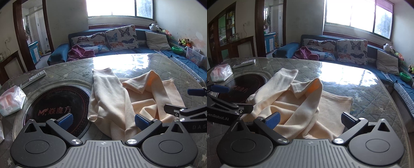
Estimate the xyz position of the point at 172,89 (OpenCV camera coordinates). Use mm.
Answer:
(235, -3, 271)

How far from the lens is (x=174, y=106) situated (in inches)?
5.43

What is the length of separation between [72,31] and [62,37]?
0.756ft

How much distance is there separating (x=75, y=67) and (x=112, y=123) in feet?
1.123

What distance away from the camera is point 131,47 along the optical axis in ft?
5.508

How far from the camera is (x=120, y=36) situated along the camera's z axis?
5.276ft

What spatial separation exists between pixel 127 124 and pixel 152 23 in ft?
11.021

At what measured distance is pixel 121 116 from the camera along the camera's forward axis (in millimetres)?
199

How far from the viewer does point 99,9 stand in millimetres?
1931

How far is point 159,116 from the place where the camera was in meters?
0.190

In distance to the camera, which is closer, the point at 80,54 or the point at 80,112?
the point at 80,112

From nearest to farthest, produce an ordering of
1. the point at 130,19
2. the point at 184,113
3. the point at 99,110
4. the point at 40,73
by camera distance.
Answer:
1. the point at 184,113
2. the point at 99,110
3. the point at 40,73
4. the point at 130,19

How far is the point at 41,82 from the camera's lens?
1.219ft

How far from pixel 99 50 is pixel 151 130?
5.200ft

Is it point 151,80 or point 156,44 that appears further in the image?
point 156,44

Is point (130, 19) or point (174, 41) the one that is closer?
point (174, 41)

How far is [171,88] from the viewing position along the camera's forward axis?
27.6 cm

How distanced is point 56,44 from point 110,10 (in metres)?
1.758

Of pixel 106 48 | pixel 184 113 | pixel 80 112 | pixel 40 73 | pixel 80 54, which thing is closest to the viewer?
pixel 184 113

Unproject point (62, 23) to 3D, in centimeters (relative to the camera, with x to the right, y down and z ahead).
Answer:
(-82.8, -133.1, 143.4)

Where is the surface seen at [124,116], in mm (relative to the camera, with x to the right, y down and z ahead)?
(44, 57, 204)

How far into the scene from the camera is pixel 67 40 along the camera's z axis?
1.676 meters

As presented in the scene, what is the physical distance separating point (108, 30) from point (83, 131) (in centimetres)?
181.8
